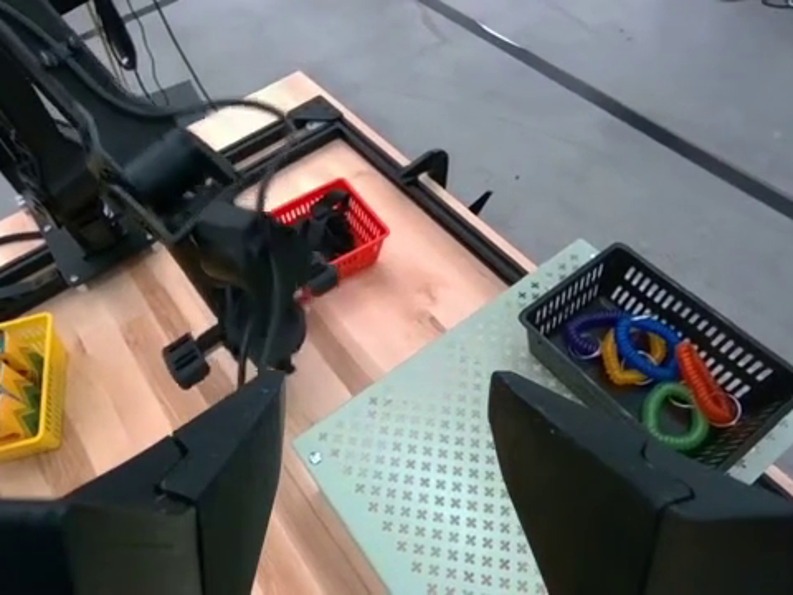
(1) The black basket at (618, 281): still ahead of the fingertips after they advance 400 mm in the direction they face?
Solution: No.
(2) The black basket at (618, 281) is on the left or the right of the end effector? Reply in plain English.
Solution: With respect to the fingers, the black basket at (618, 281) is located on the right.
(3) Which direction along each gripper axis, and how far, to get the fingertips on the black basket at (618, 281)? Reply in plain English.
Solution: The fingertips will meet the black basket at (618, 281) after a gripper-frame move of 215 mm right, 81 mm down and 313 mm forward.
